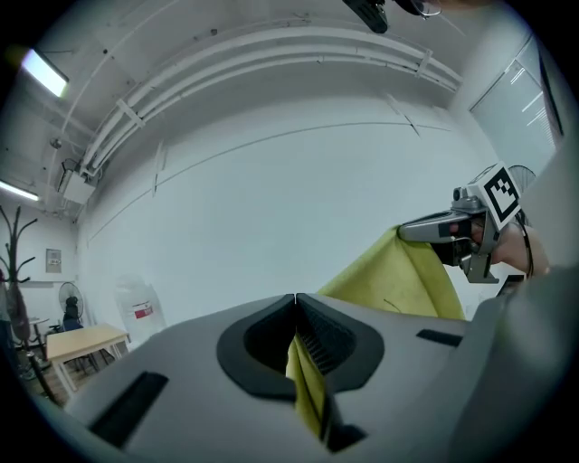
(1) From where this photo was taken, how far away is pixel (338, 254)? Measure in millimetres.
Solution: Roughly 727 millimetres.
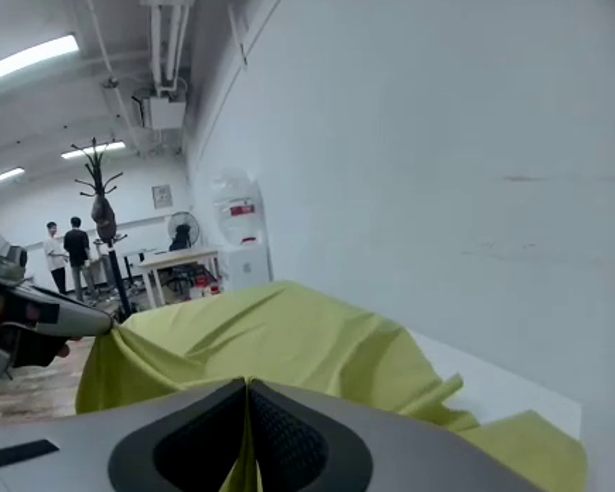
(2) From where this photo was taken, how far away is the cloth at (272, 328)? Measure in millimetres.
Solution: Roughly 457 millimetres.
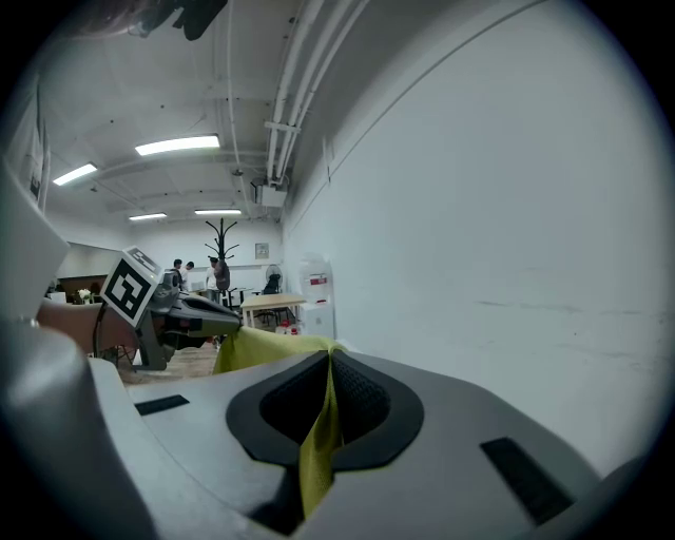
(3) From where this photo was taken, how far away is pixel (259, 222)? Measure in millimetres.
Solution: Roughly 4860 millimetres.
